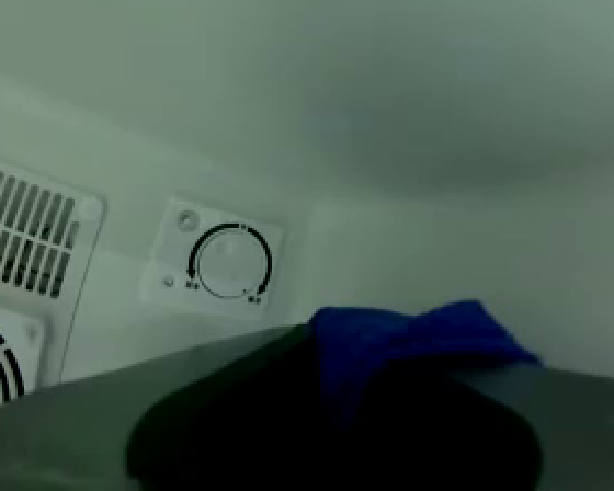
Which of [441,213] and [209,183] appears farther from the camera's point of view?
[209,183]

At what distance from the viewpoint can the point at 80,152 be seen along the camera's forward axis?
0.134 metres

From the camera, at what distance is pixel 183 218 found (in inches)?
6.34

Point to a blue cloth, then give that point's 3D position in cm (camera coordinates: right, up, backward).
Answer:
(411, 338), at (2.4, -2.3, -7.9)

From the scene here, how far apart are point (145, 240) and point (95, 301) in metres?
0.037

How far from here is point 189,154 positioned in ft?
0.506

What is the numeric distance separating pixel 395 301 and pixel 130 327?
0.405 ft

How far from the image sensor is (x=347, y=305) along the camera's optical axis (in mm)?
171

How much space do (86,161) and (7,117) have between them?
0.044 metres

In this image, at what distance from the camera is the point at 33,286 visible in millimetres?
130

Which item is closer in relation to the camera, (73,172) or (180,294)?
(73,172)

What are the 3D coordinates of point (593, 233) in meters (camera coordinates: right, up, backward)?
(0.084, -0.001, -0.080)

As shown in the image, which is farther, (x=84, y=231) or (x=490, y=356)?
(x=84, y=231)

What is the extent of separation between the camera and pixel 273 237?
0.606ft

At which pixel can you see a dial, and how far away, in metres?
(231, 259), 0.175 metres

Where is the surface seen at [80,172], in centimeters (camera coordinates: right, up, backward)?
(-10.6, 2.9, -13.5)

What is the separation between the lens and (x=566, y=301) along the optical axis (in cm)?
8.6

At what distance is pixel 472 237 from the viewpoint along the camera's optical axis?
0.118 meters

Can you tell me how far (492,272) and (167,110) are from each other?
0.463ft
